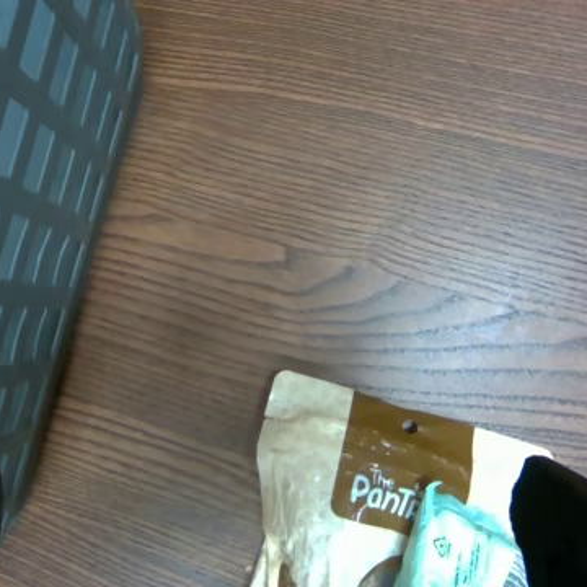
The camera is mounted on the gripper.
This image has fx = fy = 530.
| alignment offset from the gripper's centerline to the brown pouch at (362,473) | 2.3 inches to the right and 5.1 inches down. |
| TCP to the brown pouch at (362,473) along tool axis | 5.2 inches. |
